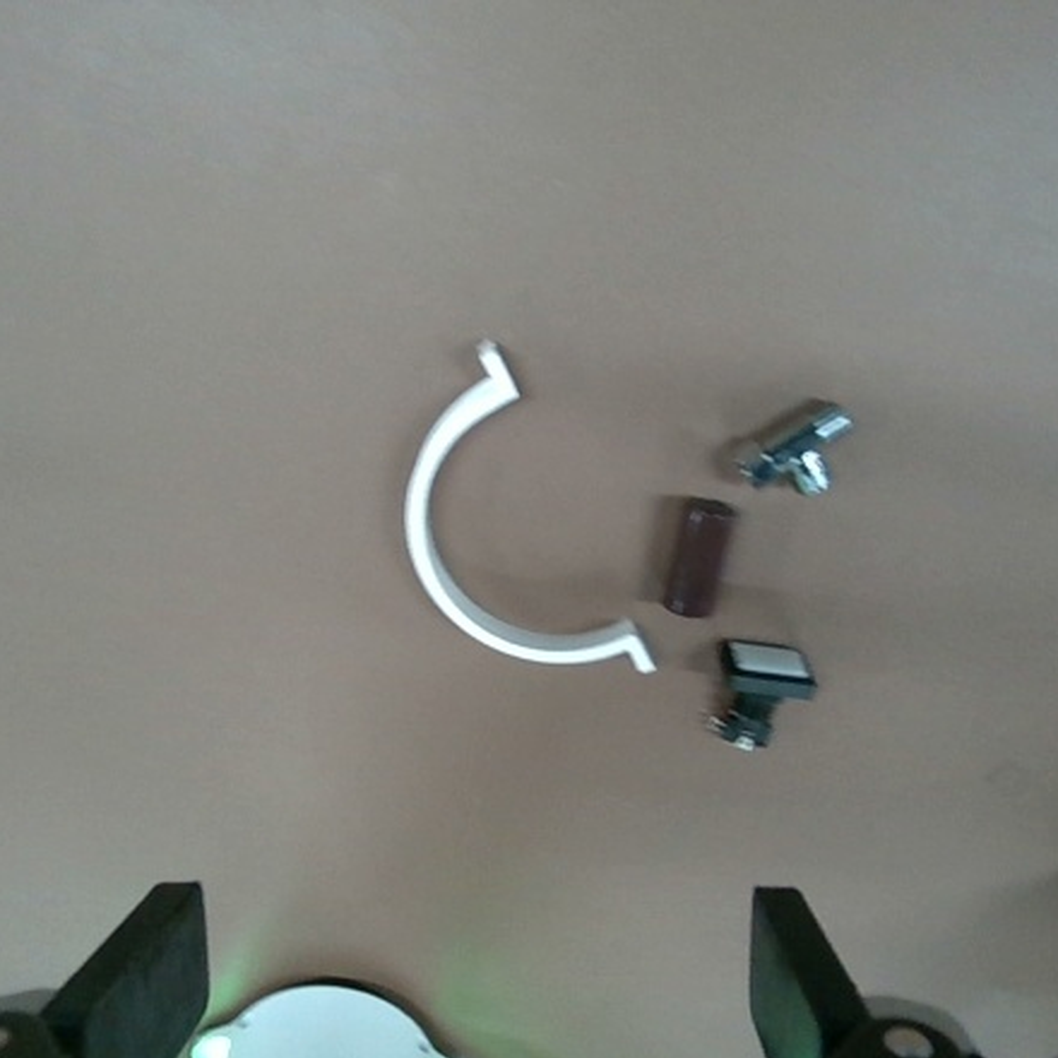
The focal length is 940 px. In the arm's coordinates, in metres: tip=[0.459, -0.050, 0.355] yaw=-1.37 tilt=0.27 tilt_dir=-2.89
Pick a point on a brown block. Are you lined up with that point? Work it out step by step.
Brown block: at (693, 554)
Going straight down, the gripper lands at: (504, 471)
Error right in the image ≈ 0.100 m
Error up in the image ≈ -0.043 m
Image right, in the arm's axes = (cos(yaw), sin(yaw)) = (cos(-1.37), sin(-1.37)) = (0.199, -0.980)
Image up, in the arm's axes = (-sin(yaw), cos(yaw)) = (0.980, 0.199)
Move = error right × image right + error up × image up = 0.100 × (0.199, -0.980) + (-0.043) × (0.980, 0.199) = (-0.022, -0.107) m
Goal = tip + move = (0.459, -0.050) + (-0.022, -0.107) = (0.437, -0.157) m
Distance to move = √((-0.022)² + (-0.107)²) = 0.109 m
Lined up (within 0.02 m)? 0.109 ≥ 0.02, so no
